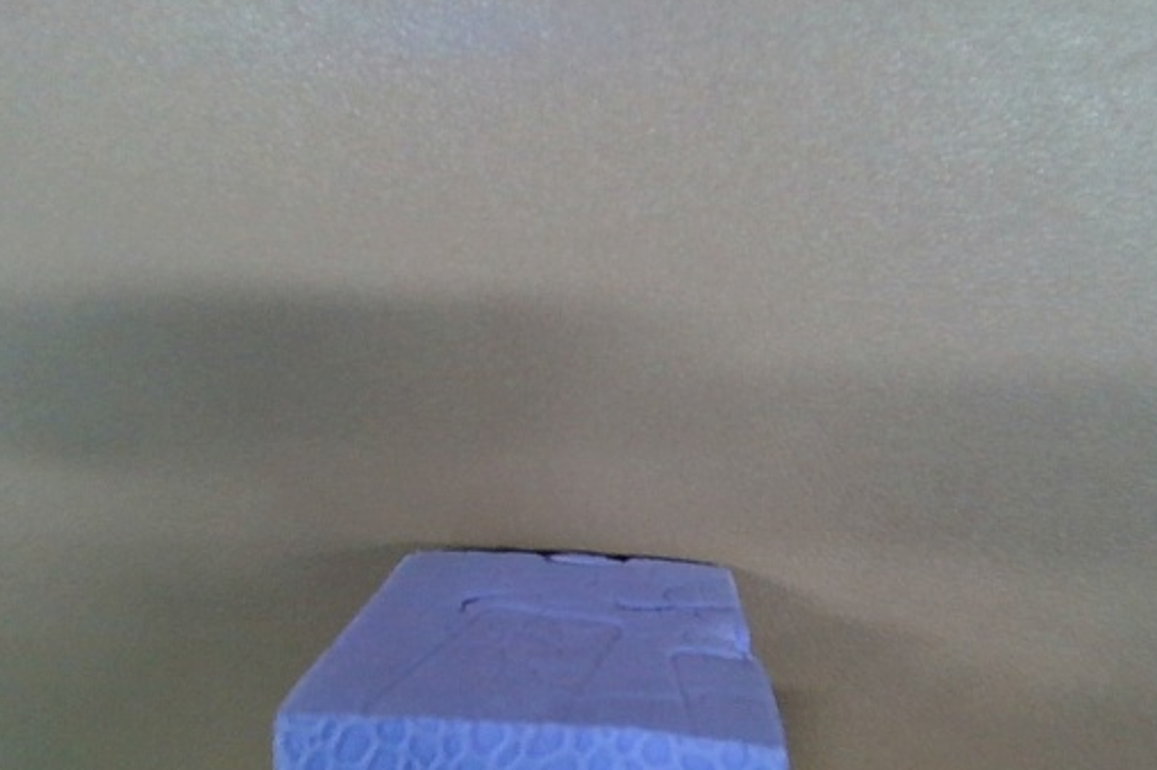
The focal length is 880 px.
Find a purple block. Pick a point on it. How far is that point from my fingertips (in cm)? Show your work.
Where the fingertips would meet: at (554, 746), depth ≈ 16.4 cm
Purple block: at (523, 718), depth ≈ 10.3 cm
Forward = object depth − fingertip depth = 10.3 − 16.4 = -6.1 cm
Right of the fingertips ≈ 0.0 cm
Down from the fingertips ≈ -2.5 cm
Distance = √(forward² + right² + down²) = √((-6.1)² + 0.0² + (-2.5)²) = 6.6 cm
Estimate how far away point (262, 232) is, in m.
0.160
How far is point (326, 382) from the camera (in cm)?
16.5
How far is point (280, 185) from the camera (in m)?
0.157
